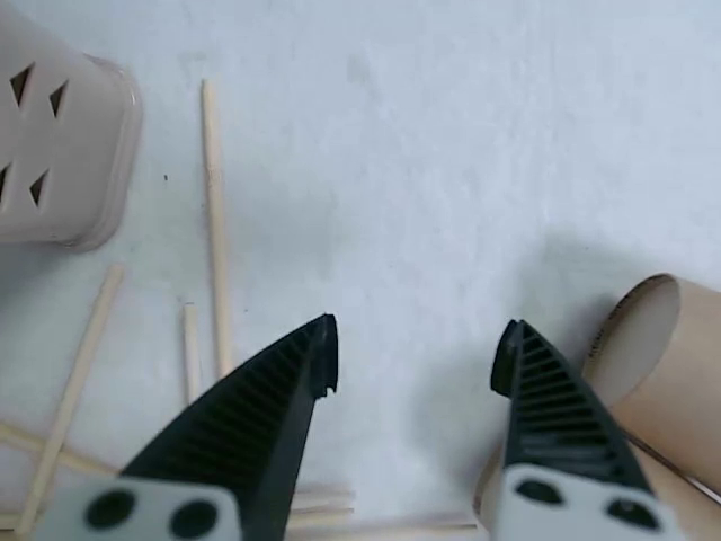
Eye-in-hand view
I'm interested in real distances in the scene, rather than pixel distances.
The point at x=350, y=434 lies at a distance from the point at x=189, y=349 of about seven centimetres.
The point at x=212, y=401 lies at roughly ten centimetres from the camera.
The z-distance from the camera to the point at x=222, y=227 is twenty centimetres.
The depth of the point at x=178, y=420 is nine centimetres.
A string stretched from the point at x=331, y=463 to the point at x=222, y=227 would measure ten centimetres.
